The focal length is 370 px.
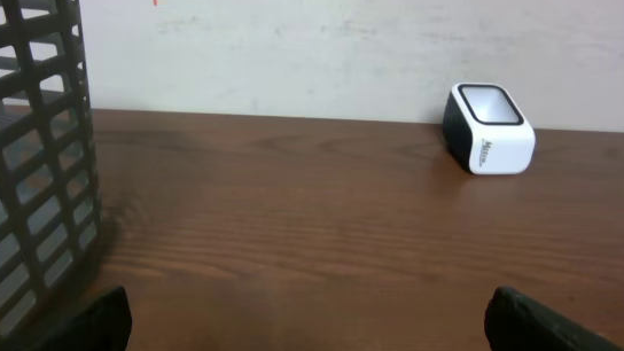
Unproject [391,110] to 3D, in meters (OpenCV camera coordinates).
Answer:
(0.133, -0.108, 0.623)

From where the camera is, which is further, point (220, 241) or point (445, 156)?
point (445, 156)

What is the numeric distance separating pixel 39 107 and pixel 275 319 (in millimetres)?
214

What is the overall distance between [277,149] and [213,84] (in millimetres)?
170

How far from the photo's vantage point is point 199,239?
36.2 cm

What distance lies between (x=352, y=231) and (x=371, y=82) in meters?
0.30

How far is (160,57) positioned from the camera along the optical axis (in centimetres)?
57.2

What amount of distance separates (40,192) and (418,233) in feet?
1.06

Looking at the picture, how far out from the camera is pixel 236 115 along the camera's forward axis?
61.5cm

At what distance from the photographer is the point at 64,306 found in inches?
10.89

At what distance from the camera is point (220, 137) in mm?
548

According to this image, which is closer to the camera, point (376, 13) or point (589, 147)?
point (376, 13)

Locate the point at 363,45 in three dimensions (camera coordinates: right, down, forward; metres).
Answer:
(0.078, -0.199, 0.569)

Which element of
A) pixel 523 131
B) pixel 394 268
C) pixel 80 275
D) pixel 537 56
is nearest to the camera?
pixel 80 275

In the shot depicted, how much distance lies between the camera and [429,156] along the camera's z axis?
534 millimetres

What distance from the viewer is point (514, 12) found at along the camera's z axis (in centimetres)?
55.1

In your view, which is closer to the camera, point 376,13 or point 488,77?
point 376,13

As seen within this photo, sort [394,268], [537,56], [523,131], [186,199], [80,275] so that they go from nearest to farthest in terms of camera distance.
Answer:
[80,275] < [394,268] < [186,199] < [523,131] < [537,56]

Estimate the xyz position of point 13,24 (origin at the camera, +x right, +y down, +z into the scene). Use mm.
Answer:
(-148, -75, 181)

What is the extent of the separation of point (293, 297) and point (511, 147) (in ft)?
1.15

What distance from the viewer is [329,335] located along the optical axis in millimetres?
281

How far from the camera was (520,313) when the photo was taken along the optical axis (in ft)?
0.27

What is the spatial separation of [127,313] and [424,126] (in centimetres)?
59.1
